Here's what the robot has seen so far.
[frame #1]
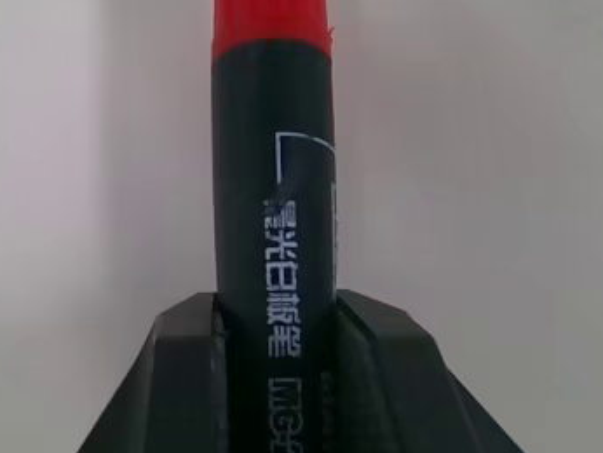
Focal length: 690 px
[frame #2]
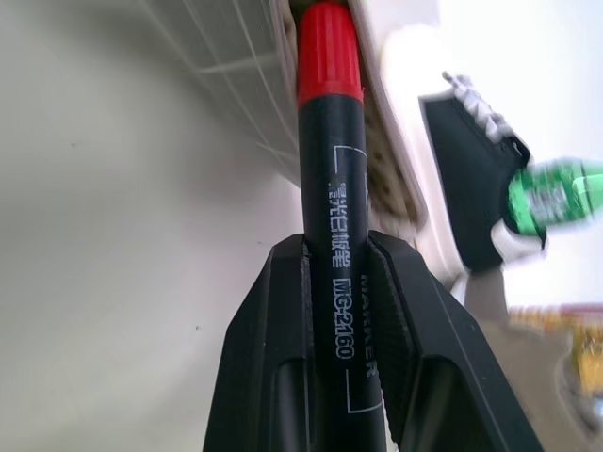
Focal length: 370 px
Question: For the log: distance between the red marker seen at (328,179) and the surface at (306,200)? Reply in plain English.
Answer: Looks like 0.008 m.

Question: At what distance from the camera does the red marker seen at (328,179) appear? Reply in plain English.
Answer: Roughly 0.084 m from the viewpoint.

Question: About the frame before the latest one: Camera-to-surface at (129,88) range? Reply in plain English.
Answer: 0.118 m or so.

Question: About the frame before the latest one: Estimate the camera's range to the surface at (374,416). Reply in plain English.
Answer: Estimated at 0.069 m.

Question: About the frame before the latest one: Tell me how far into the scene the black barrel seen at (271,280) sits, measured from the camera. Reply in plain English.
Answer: Its depth is about 0.085 m.

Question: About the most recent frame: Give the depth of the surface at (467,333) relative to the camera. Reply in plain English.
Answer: Depth: 0.060 m.

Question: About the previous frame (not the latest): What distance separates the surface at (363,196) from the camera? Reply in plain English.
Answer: I'd say 0.108 m.

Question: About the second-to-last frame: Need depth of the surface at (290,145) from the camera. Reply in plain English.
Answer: Roughly 0.089 m.

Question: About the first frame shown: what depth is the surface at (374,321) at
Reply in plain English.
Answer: About 0.080 m.

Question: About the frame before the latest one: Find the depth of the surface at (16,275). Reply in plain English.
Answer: Somewhere near 0.110 m.

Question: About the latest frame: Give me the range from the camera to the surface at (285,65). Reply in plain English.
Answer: Around 0.095 m.

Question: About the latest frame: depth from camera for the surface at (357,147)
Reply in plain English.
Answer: 0.087 m from the camera.

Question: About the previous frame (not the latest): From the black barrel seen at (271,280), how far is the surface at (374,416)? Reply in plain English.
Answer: Just about 0.023 m.

